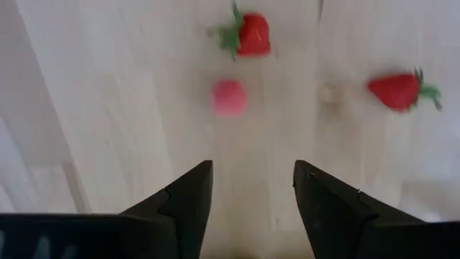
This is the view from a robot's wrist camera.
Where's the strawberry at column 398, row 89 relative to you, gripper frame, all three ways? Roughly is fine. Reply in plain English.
The strawberry at column 398, row 89 is 12cm to the right, 2cm up and 9cm forward.
